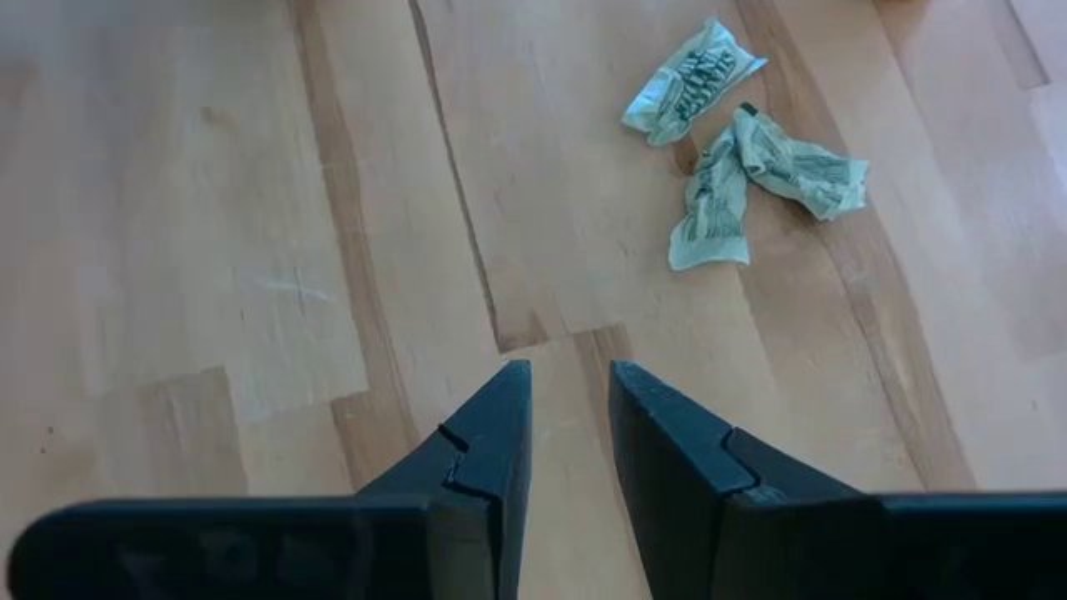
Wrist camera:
What's the range from the camera to the pale green sachet near (712, 64) in cm? Format: JSON Answer: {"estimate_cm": 19.0}
Find the true width of the pale green sachet near (712, 64). I need it in cm. Format: JSON Answer: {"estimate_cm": 2.2}
